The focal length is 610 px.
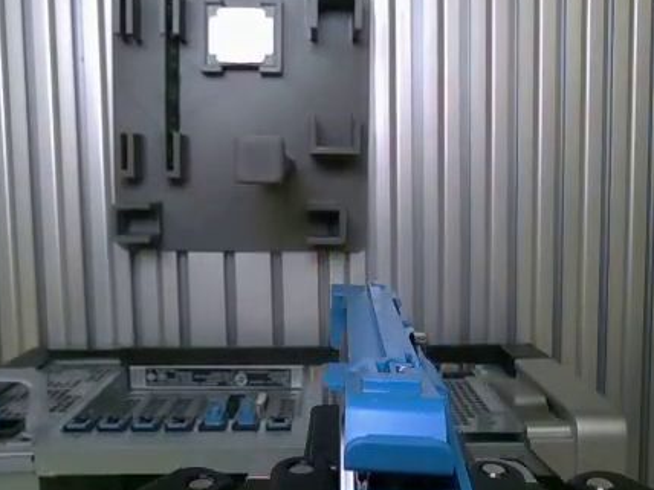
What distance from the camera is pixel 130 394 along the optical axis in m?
0.46

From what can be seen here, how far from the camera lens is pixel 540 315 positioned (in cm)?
51.1

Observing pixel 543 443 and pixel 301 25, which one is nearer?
pixel 543 443

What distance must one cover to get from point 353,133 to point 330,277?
0.12 meters

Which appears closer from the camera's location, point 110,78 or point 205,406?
point 205,406

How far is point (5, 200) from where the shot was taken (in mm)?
491

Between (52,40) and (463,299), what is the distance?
1.314ft

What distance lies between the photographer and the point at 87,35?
0.49 m

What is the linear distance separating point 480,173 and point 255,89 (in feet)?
0.65

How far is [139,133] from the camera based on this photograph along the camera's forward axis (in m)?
0.48

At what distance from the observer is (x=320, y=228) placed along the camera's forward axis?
0.48m

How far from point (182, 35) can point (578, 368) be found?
1.397 ft

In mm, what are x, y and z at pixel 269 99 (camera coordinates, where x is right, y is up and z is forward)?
(-46, 117, 486)

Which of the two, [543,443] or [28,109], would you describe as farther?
[28,109]

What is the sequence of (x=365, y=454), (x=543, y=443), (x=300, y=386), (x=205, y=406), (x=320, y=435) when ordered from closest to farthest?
1. (x=365, y=454)
2. (x=320, y=435)
3. (x=543, y=443)
4. (x=205, y=406)
5. (x=300, y=386)

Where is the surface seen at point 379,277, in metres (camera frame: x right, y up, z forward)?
(0.044, -0.027, 0.504)

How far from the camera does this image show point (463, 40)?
50.2 centimetres

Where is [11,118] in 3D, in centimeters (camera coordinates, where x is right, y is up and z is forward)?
(-25.7, 10.3, 49.0)

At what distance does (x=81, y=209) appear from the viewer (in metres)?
0.49

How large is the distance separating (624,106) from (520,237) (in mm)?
141

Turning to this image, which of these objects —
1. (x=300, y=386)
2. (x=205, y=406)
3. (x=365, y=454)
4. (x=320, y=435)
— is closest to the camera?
(x=365, y=454)

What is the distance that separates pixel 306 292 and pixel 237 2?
0.24 metres

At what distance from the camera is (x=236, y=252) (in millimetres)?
500
